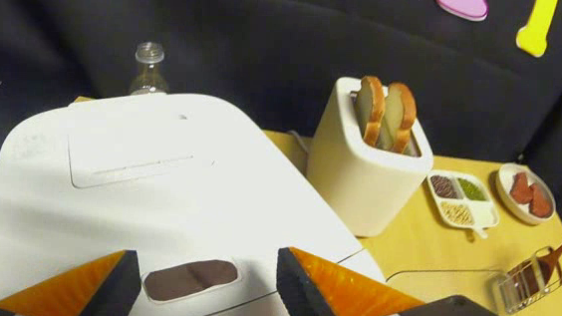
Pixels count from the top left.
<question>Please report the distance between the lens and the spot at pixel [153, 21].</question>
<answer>48.6 centimeters</answer>
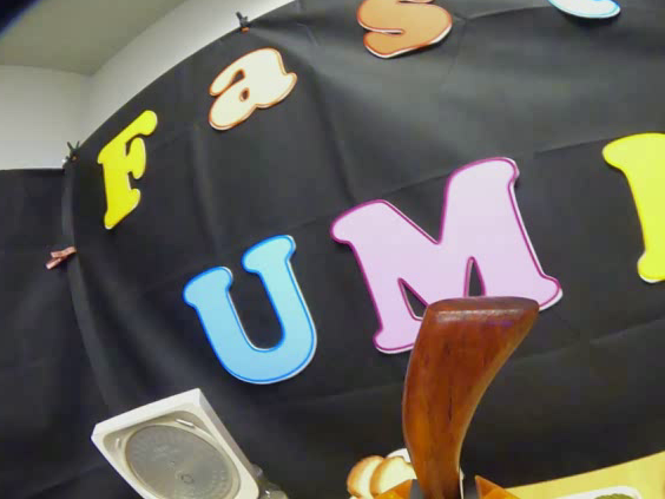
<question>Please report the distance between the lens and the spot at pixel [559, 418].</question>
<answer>53.8 centimeters</answer>
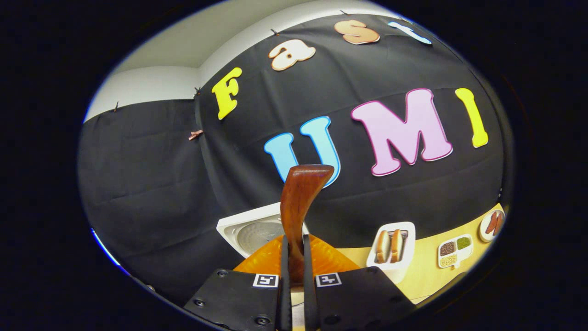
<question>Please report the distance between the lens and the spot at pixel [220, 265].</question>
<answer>70.6 centimeters</answer>
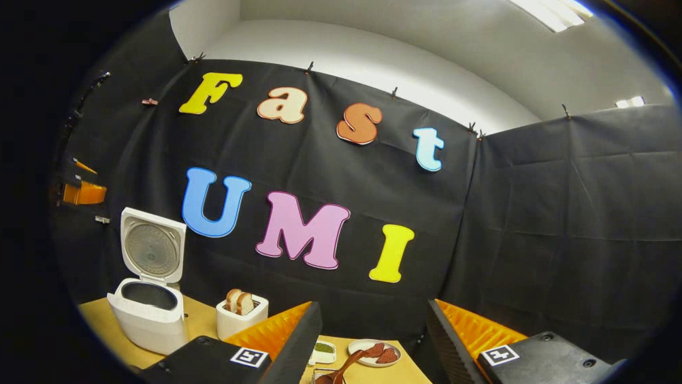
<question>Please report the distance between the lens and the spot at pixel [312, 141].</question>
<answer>100.6 centimeters</answer>
